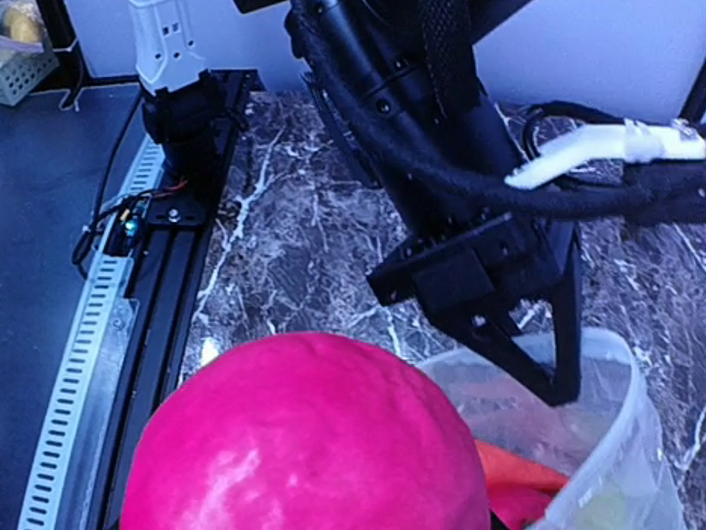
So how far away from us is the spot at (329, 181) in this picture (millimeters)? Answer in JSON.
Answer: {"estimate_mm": 600}
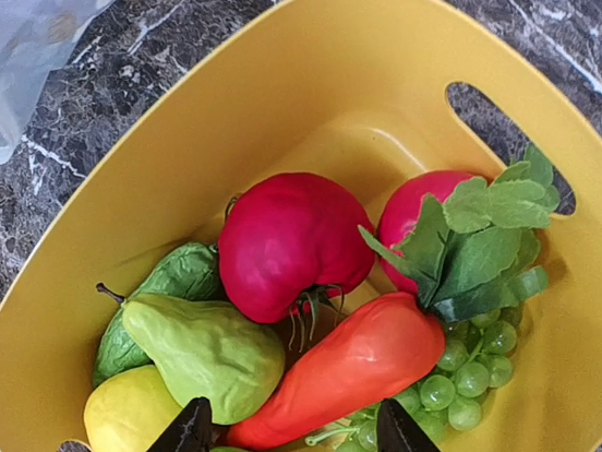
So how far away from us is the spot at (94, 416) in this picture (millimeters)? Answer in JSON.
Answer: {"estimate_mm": 173}
